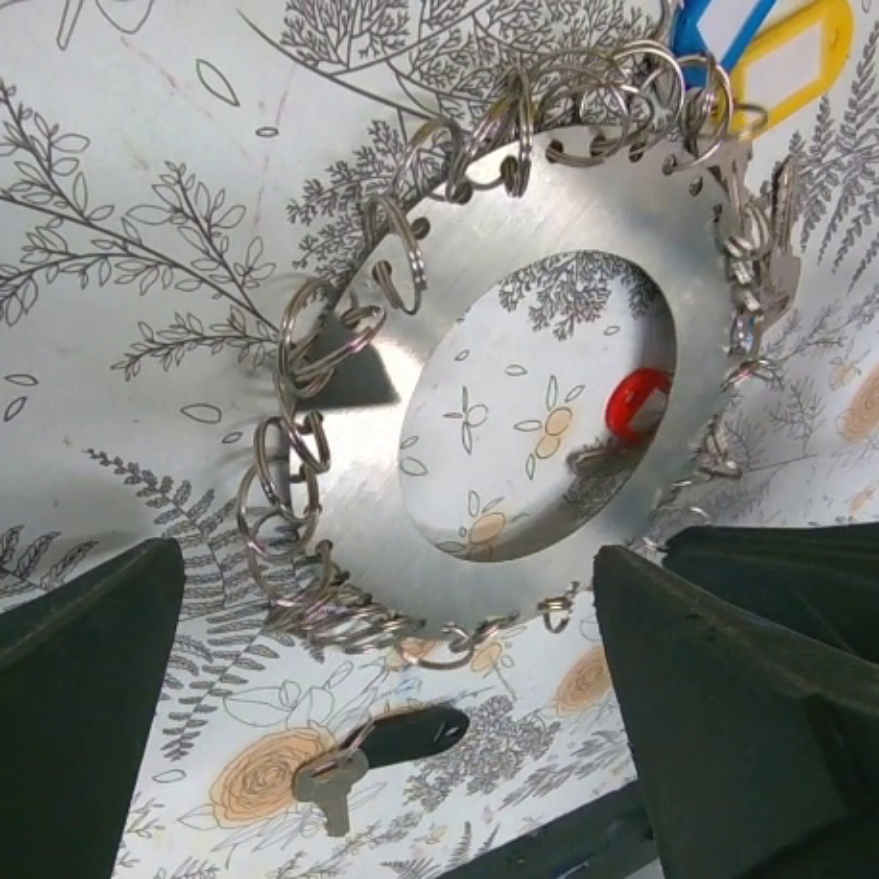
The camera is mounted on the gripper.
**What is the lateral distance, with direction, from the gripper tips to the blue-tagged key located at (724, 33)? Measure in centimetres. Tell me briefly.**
Around 7.5cm right.

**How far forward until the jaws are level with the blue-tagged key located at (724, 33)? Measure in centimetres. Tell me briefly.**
10.1cm or so.

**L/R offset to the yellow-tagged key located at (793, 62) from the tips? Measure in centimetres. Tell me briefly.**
Best guess: 10.1cm right.

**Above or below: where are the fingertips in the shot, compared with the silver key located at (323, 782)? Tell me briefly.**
The fingertips appear above the silver key located at (323, 782) in the shot.

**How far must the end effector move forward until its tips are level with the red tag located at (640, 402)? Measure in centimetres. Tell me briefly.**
The red tag located at (640, 402): 7.8cm.

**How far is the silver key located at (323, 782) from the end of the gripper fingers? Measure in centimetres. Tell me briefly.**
About 12.3cm.

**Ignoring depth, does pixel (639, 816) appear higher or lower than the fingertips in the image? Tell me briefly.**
In the image, pixel (639, 816) appears lower than the fingertips.

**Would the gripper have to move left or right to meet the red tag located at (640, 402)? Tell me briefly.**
Right, I think.

